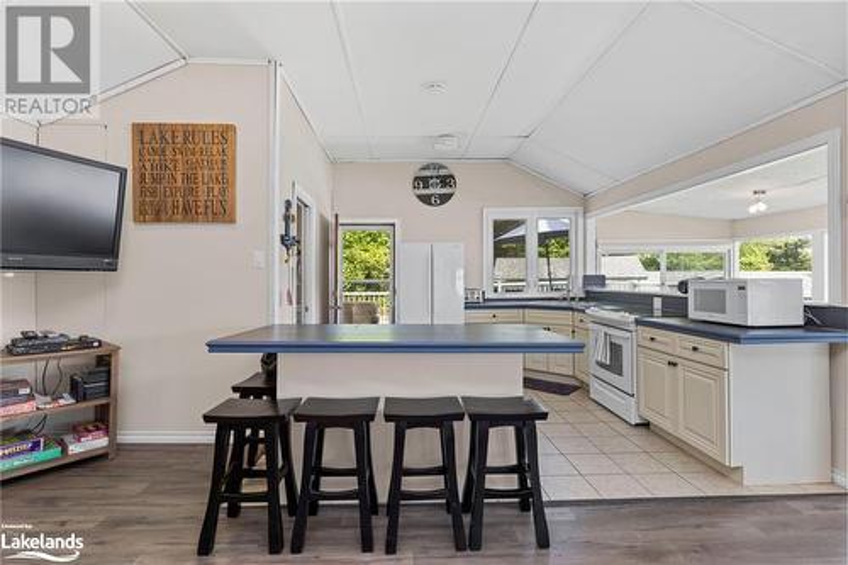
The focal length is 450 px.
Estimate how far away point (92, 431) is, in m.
2.99
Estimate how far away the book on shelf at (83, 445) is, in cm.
289.6
